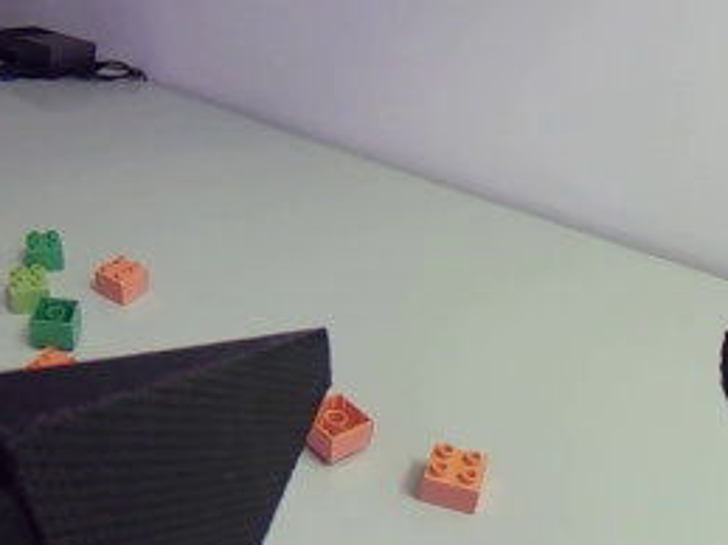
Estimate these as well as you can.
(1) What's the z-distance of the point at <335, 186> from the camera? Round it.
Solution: 76cm
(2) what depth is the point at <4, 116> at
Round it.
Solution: 80cm
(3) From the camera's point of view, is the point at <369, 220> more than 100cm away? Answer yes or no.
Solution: no
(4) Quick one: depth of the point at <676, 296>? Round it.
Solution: 61cm
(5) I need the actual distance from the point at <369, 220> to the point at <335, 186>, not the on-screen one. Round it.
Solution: 10cm
